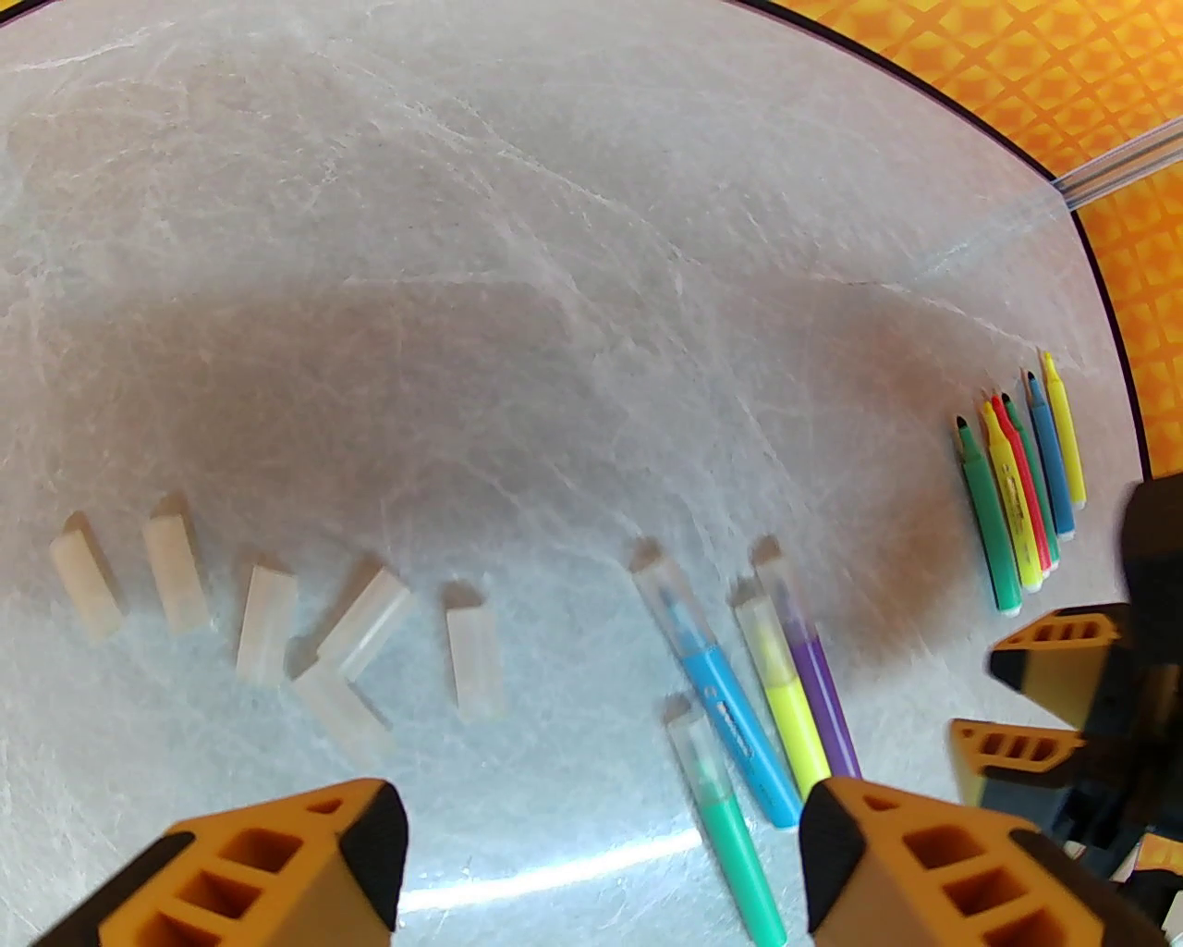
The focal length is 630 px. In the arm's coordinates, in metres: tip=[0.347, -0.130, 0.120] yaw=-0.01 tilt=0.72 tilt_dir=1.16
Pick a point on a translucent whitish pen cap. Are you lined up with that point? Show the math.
Translucent whitish pen cap: pixel (663, 586)
Spot straight below the gripper: (443, 692)
Error right in the image ≈ 0.075 m
Error up in the image ≈ 0.036 m
Image right, in the arm's axes = (cos(yaw), sin(yaw)) = (cos(-0.01), sin(-0.01)) = (1.000, -0.010)
Image up, in the arm's axes = (-sin(yaw), cos(yaw)) = (0.010, 1.000)
Move = error right * image right + error up * image up = 0.075 * (1.000, -0.010) + 0.036 * (0.010, 1.000) = (0.075, 0.035) m
Target = tip + move = (0.347, -0.130) + (0.075, 0.035) = (0.422, -0.095) m
Length of the move = sqrt(0.075^2 + 0.035^2) = 0.083 m
Lined up (within 0.02 m)? 0.083 >= 0.02, so no
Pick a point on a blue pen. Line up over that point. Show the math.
Blue pen: pixel (1041, 415)
Spot straight below the gripper: (443, 692)
Error right in the image ≈ 0.385 m
Error up in the image ≈ 0.144 m
Image right, in the arm's axes = (cos(yaw), sin(yaw)) = (cos(-0.01), sin(-0.01)) = (1.000, -0.010)
Image up, in the arm's axes = (-sin(yaw), cos(yaw)) = (0.010, 1.000)
Move = error right * image right + error up * image up = 0.385 * (1.000, -0.010) + 0.144 * (0.010, 1.000) = (0.386, 0.140) m
Target = tip + move = (0.347, -0.130) + (0.386, 0.140) = (0.733, 0.010) m
Length of the move = sqrt(0.386^2 + 0.140^2) = 0.411 m
Lined up before moving (within 0.02 m)? 0.411 >= 0.02, so no
